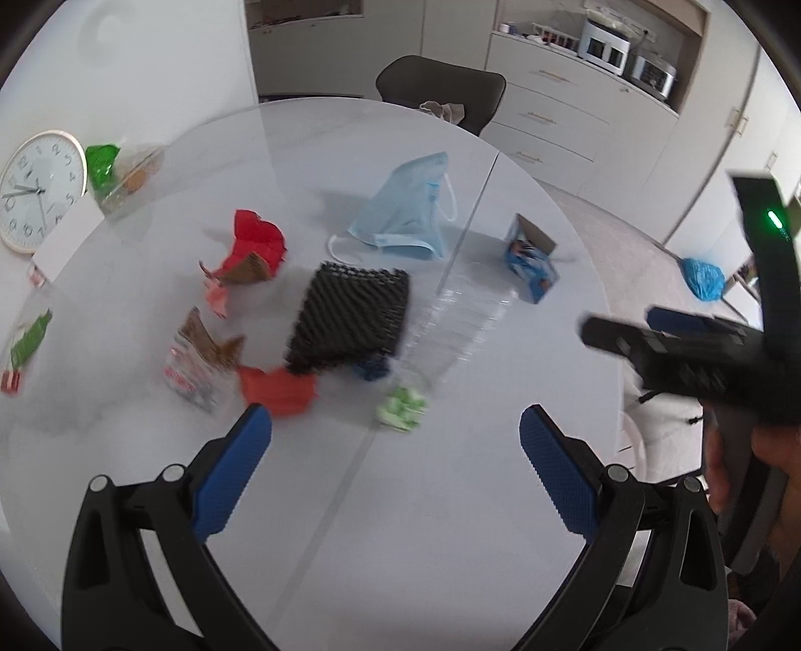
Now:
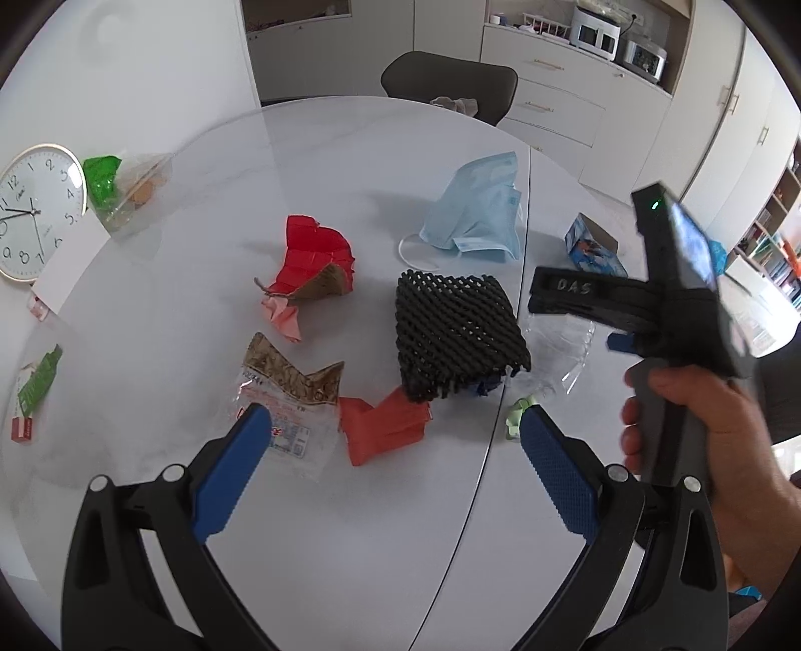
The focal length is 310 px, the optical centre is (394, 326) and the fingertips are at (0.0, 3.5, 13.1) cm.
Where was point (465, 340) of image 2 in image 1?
[345, 324]
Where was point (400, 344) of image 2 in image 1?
[294, 324]
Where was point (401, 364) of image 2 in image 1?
[288, 340]
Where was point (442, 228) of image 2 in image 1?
[373, 225]
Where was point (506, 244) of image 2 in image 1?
[430, 242]
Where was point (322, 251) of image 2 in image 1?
[262, 242]
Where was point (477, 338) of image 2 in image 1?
[356, 323]
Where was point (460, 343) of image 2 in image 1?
[340, 326]
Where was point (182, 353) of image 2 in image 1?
[140, 321]
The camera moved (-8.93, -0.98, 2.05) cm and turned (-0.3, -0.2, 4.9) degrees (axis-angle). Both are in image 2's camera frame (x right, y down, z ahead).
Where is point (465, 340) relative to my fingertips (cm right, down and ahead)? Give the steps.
In image 1: (345, 324)
Lens distortion: small
With the camera's turn undone = (345, 324) rotated by (0.3, 0.2, -4.9) degrees = (346, 327)
Parallax in x = 346 - 465 = -119 px
Pixels from centre = 346 - 394 = -48 px
Depth = (focal length * move right - pixels from centre * move ahead) / parallax = (310 * (-8.93) - (-48) * 2.05) / (-119) = (-2768.3 - (-98.4)) / (-119) = -2669.9 / (-119) = 22.4 cm
Right of the camera = (x - centre x) * depth / focal length = (465 - 394) * 22.4 / 310 = 5.1 cm
Down from the camera = (y - centre y) * depth / focal length = (340 - 326) * 22.4 / 310 = 1.0 cm
From the fingertips = (right, down, depth) - fingertips = (5.1, 1.0, 22.4) - (0.0, 3.5, 13.1) = (5.1, -2.5, 9.3) cm
Between the fingers? no
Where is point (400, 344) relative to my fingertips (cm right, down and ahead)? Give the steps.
In image 1: (294, 324)
Lens distortion: small
With the camera's turn undone = (294, 324) rotated by (0.3, 0.2, -4.9) degrees = (295, 331)
Parallax in x = 295 - 400 = -105 px
Pixels from centre = 295 - 394 = -99 px
Depth = (focal length * move right - pixels from centre * move ahead) / parallax = (310 * (-8.93) - (-99) * 2.05) / (-105) = (-2768.3 - (-202.95)) / (-105) = -2565.35 / (-105) = 24.4 cm
Right of the camera = (x - centre x) * depth / focal length = (400 - 394) * 24.4 / 310 = 0.5 cm
Down from the camera = (y - centre y) * depth / focal length = (344 - 326) * 24.4 / 310 = 1.4 cm
From the fingertips = (right, down, depth) - fingertips = (0.5, 1.4, 24.4) - (0.0, 3.5, 13.1) = (0.5, -2.1, 11.3) cm
Between the fingers? no
